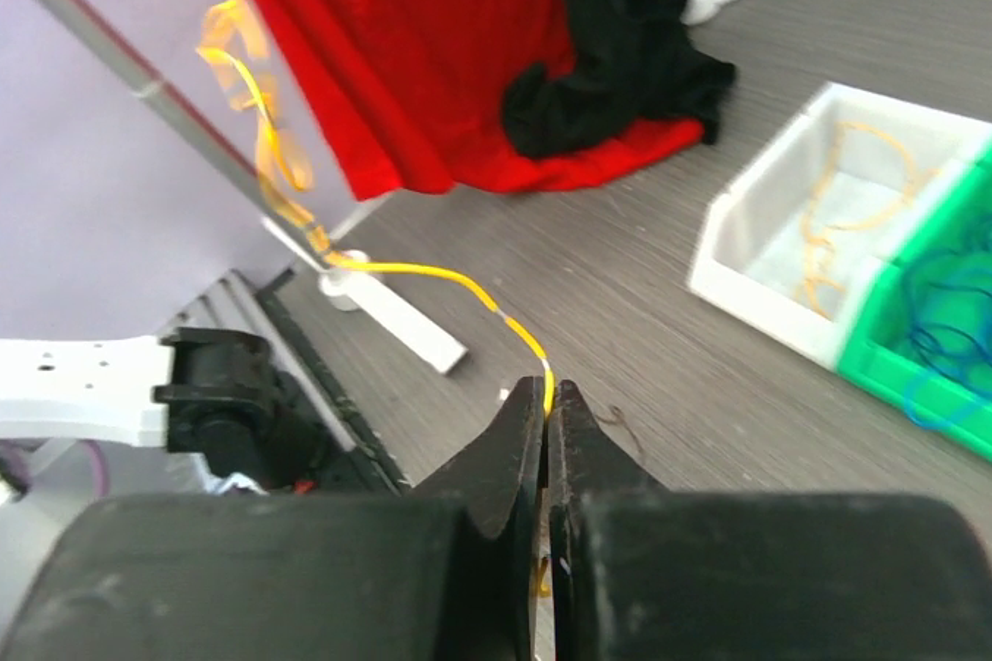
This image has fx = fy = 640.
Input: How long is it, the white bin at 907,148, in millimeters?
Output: 185
